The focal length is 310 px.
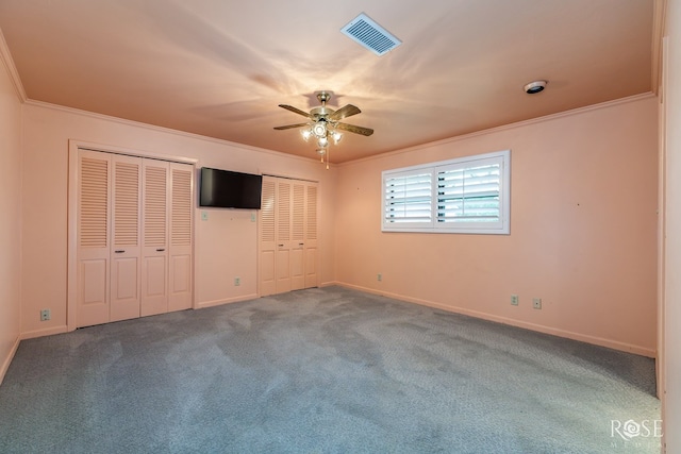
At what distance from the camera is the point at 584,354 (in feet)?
9.57

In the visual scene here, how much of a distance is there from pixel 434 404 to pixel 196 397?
164 centimetres

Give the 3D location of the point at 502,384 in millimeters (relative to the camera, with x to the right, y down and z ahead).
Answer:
(1236, 1200, 2357)

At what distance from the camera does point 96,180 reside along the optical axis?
364cm

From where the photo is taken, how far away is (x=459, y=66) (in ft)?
8.07

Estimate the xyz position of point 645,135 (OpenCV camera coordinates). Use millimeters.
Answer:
(2896, -869, 2939)

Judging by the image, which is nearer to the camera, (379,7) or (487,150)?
(379,7)

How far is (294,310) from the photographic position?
432cm

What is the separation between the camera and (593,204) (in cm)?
322

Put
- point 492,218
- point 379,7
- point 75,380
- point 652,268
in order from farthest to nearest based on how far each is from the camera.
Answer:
point 492,218 → point 652,268 → point 75,380 → point 379,7

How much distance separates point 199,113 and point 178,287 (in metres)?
2.36

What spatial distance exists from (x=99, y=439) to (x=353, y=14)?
2871mm

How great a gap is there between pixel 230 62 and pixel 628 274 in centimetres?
413

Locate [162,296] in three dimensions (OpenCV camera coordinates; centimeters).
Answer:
(-239, 93, 415)

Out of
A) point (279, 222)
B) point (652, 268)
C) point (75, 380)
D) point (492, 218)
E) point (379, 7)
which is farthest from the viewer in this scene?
point (279, 222)

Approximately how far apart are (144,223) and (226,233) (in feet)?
3.53

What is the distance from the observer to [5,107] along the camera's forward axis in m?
2.45

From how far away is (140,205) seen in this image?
396cm

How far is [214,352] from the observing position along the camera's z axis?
290 centimetres

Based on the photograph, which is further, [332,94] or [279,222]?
[279,222]

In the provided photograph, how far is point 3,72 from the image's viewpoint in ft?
7.72

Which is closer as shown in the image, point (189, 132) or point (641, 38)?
point (641, 38)

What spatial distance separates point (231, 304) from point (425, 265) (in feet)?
9.77
